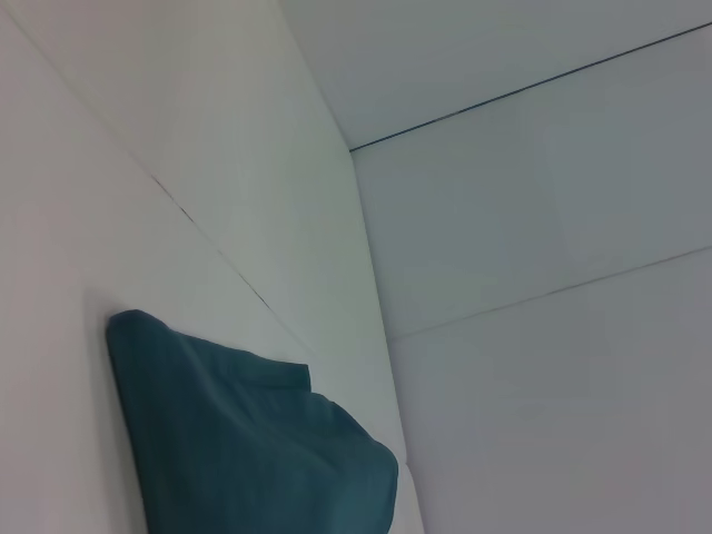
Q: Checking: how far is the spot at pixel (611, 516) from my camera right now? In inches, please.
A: Close to 31.5 inches.
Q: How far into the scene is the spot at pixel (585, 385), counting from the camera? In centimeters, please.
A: Close to 89.0 centimeters.
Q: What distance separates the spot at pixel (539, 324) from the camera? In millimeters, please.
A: The spot at pixel (539, 324) sits about 951 millimeters away.
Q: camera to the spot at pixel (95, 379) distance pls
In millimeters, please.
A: 287 millimeters, roughly.
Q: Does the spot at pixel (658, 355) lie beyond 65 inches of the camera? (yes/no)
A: No
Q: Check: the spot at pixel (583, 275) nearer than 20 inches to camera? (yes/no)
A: No
